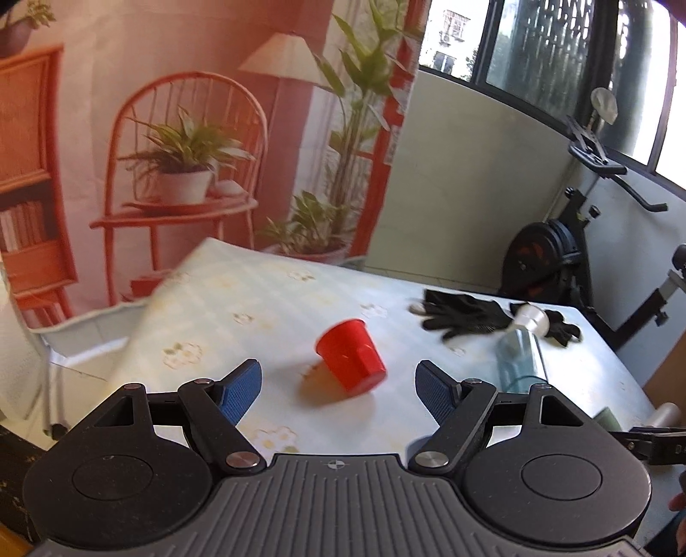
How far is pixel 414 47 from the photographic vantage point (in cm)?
82.3

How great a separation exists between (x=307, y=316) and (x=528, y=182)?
1501mm

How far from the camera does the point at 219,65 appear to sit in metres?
0.57

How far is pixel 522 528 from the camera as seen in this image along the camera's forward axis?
0.04m

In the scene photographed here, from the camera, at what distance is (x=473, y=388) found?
0.10 m

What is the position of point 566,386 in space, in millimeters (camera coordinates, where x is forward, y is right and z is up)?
(414, 377, -159)

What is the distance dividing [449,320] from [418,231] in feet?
3.57

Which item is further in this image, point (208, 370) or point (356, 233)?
point (356, 233)

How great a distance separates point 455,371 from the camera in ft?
1.33

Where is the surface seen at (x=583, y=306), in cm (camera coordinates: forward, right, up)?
(80.4, 78.3, -5.3)

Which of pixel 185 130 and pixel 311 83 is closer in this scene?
pixel 185 130

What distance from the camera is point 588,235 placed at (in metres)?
1.21

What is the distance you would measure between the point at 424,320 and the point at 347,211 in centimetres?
68.1

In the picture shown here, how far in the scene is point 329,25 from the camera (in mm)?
641

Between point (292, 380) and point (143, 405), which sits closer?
point (143, 405)

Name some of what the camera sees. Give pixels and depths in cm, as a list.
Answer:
- printed red backdrop (129, 107): 50.3 cm
- exercise bike (570, 257): 105.3 cm

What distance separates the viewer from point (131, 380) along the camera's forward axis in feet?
0.93

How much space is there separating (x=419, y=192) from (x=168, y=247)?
42.91 inches
